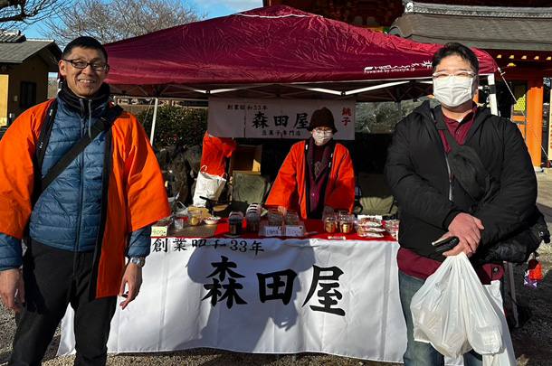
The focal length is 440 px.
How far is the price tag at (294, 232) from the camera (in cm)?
298.4
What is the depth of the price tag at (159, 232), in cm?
286.3
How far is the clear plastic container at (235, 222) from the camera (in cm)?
296.7
